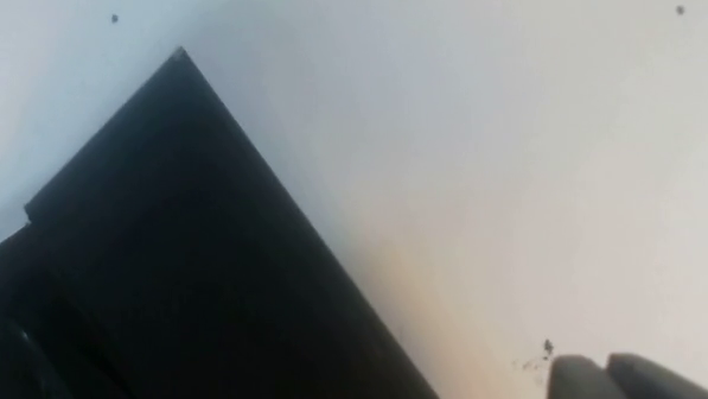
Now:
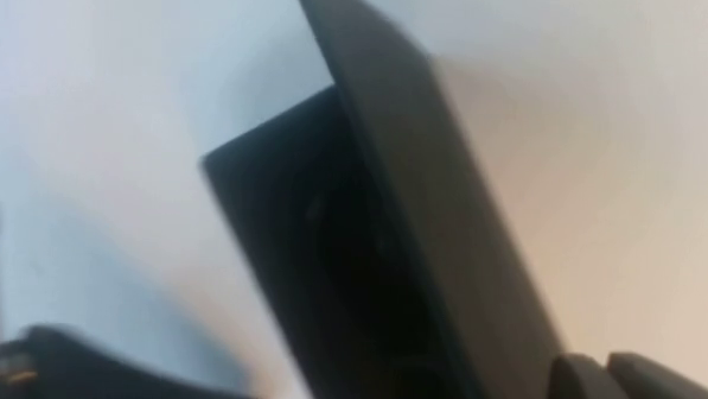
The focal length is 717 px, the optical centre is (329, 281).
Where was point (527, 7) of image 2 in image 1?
[330, 164]
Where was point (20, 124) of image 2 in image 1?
out of view
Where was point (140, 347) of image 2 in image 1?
out of view
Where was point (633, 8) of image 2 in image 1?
[408, 189]
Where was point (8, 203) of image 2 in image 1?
out of view
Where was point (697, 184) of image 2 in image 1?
[429, 335]
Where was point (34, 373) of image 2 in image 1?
out of view
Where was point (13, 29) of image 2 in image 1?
out of view
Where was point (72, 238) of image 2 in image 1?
out of view
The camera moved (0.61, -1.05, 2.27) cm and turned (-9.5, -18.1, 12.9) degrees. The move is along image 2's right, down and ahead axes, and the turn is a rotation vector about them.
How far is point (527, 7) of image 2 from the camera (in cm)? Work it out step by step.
In image 1: (330, 164)
Lens distortion: small
Corrected for the turn = (330, 164) rotated by (9.5, 18.1, -12.9) degrees = (524, 5)
Disparity in x = 524 - 527 = -3 px, too small to triangulate
Estimated depth: about 21.4 cm
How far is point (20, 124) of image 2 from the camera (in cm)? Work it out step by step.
In image 1: out of view, so can't triangulate
Estimated depth: about 27.9 cm
